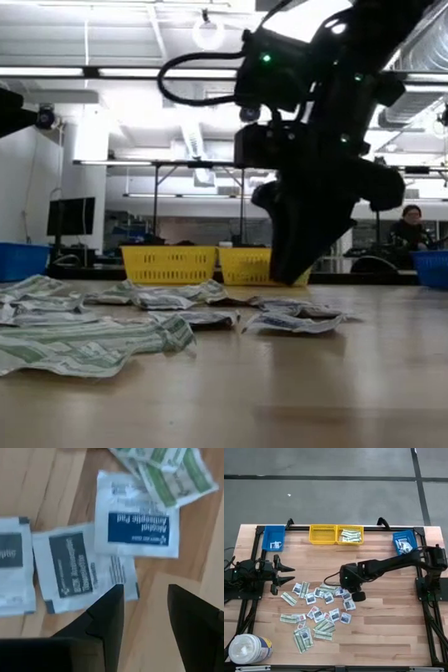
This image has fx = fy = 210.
By how much should the gripper move forward to bring its tips level with the alcohol-pad packet at (x=138, y=524)? Use centimetres. Format: JSON
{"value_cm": 2.5}

How far do the fingertips need to slide left or right to match up with the antiseptic-towelette packet at (x=75, y=566)? Use centimetres. Format: JSON Use signs: + is right.
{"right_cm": -4.1}

Work out whether, in its camera frame, the gripper shifts up or down to point straight at the alcohol-pad packet at (x=138, y=524). Format: JSON
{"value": "up"}

What's the depth to the antiseptic-towelette packet at (x=75, y=566)? Use centimetres. Format: JSON
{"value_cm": 12.1}

